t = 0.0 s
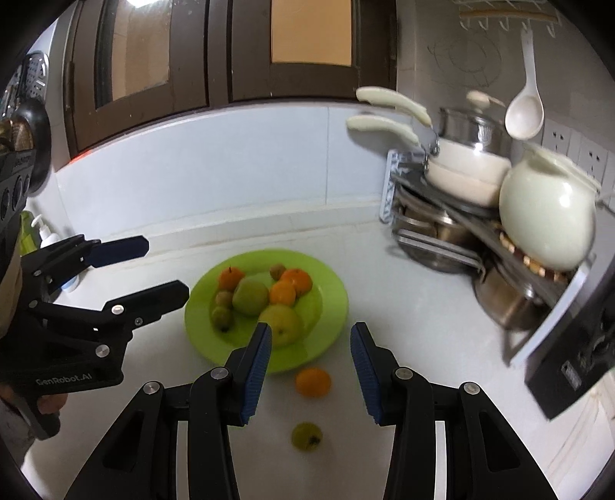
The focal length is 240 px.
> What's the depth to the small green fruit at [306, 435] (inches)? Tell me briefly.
The depth is 6.6 in.
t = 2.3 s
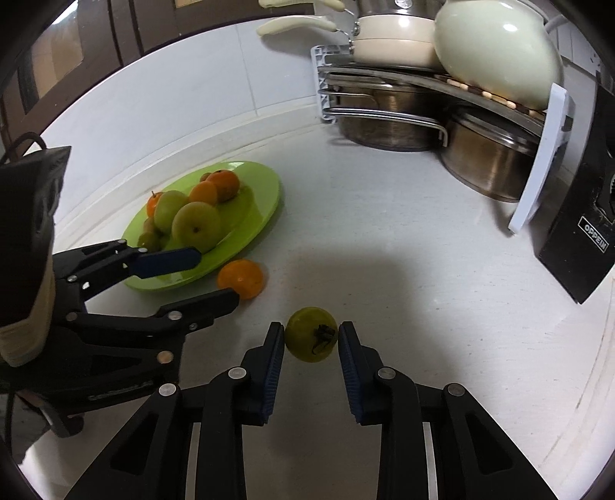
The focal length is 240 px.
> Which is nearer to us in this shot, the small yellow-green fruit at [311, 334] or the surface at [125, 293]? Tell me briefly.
Closer: the small yellow-green fruit at [311, 334]
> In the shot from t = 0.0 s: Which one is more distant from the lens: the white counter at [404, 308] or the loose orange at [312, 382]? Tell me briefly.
The more distant is the white counter.
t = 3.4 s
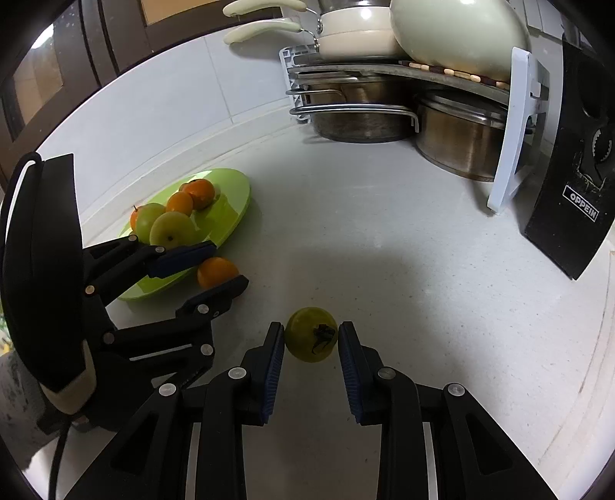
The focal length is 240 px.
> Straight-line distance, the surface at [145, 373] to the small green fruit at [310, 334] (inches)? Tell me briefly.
Around 3.4 in, point to point.
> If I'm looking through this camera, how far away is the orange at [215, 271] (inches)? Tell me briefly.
Estimated at 6.6 in.
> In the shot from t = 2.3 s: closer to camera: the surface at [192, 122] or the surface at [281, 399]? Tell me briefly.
Looks like the surface at [281, 399].
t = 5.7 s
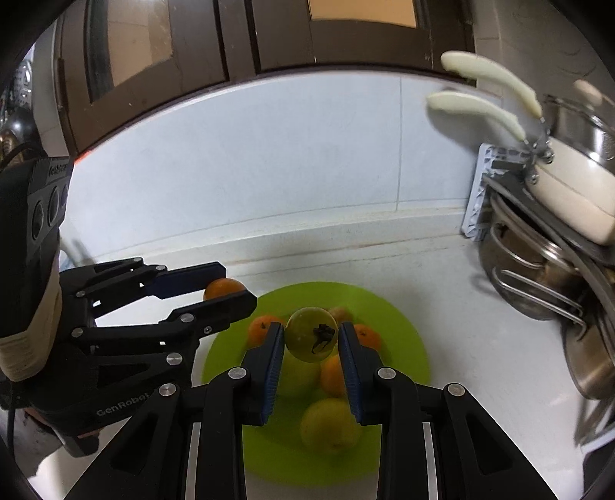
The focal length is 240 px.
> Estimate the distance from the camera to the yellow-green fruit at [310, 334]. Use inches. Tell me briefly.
Around 4.5 in.
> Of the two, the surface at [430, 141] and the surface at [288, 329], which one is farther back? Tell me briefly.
The surface at [430, 141] is the farther one.
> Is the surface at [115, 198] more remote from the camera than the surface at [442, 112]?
Yes.
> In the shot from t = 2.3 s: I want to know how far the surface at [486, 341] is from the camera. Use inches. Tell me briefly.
That's 5.2 in.
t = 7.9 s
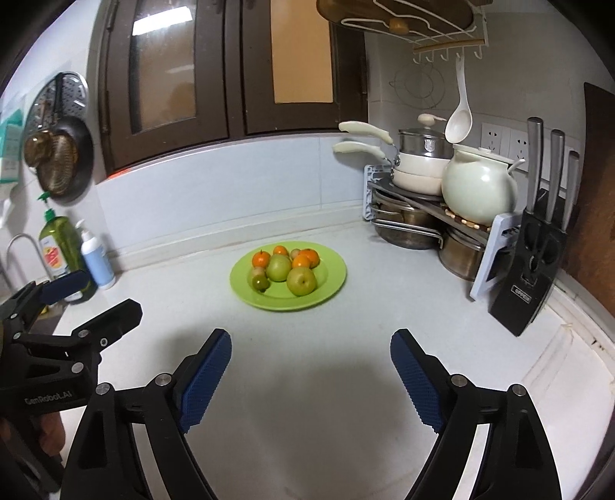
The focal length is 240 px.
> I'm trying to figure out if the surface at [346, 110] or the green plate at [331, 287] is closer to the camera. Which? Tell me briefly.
the green plate at [331, 287]
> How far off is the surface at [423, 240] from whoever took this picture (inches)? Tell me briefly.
Its depth is about 20.0 in.
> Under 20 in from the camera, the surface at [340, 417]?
Yes.
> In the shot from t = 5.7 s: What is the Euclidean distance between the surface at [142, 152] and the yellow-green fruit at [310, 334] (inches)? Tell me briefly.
Best guess: 12.5 in.
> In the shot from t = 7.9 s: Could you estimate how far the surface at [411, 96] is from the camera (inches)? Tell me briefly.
The camera is 18.4 in from the surface at [411, 96].
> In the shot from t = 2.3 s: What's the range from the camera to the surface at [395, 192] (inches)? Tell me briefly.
Estimated at 9.8 in.
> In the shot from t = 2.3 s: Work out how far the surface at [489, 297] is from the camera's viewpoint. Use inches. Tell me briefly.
6.0 in or so.
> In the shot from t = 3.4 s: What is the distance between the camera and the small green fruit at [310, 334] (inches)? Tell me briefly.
I'd estimate 4.5 in.
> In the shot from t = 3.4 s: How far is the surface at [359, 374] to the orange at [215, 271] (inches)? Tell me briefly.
It's about 5.1 in.
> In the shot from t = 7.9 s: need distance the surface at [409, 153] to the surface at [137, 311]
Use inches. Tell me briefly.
Roughly 21.9 in in a straight line.
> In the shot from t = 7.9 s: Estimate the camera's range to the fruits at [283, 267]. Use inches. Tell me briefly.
Around 16.5 in.
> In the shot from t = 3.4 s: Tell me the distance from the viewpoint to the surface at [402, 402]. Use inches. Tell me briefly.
2.4 in.
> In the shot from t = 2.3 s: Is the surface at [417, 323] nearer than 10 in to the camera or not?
Yes.
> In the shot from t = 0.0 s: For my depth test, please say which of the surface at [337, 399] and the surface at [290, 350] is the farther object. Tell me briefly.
The more distant is the surface at [290, 350].
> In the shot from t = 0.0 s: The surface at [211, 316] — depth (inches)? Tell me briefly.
The camera is 10.9 in from the surface at [211, 316].
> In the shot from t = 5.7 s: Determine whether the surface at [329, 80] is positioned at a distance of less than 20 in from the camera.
Yes.
